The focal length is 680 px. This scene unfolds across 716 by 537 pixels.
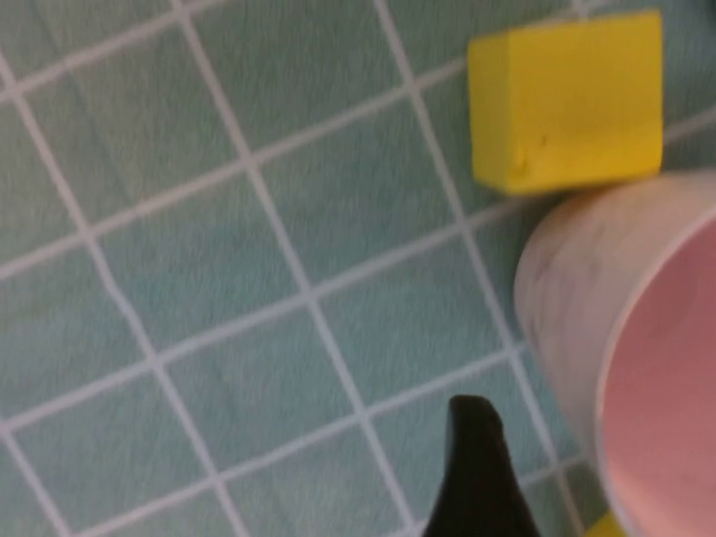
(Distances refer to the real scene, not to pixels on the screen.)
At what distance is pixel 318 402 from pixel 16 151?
113 mm

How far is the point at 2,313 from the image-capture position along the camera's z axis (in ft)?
0.655

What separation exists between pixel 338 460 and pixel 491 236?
0.084 meters

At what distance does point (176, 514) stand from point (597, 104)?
168 mm

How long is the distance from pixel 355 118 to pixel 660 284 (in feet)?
0.331

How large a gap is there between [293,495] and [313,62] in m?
0.131

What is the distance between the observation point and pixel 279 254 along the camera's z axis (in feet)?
0.658

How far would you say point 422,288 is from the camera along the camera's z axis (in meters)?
0.204

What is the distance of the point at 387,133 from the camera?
0.196 m

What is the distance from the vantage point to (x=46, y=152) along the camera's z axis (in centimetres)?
19.3

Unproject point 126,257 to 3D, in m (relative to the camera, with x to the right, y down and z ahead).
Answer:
(-0.068, -0.006, 0.199)

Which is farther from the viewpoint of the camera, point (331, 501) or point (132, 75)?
point (331, 501)

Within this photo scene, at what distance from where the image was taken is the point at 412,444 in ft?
0.699

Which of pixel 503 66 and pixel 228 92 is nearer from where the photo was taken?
pixel 503 66

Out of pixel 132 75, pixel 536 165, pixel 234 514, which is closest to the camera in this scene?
pixel 536 165

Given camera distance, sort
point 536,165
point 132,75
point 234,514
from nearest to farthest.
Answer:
point 536,165 → point 132,75 → point 234,514

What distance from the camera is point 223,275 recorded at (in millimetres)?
201

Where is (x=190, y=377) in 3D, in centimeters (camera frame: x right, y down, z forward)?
(-5.1, 3.0, 20.6)

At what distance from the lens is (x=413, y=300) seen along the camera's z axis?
205 mm

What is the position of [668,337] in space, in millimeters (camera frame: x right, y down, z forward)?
(90, 17, 200)

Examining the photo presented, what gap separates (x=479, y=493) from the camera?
0.082 metres

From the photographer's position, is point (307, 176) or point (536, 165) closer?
point (536, 165)

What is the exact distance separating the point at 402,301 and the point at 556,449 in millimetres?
69
